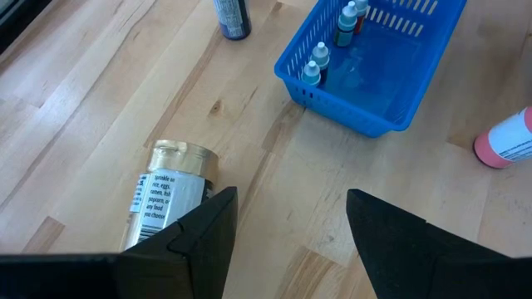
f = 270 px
Prompt: To extend this photo's scene beyond the gripper, continuing away from the blue bottle at (229, 13), should I add canvas on the left or right edge?
Response: right

Prompt: Which direction, left or right, do you sweep the blue bottle at (229, 13) to get it farther from the gripper, as the camera sees it?
Response: left

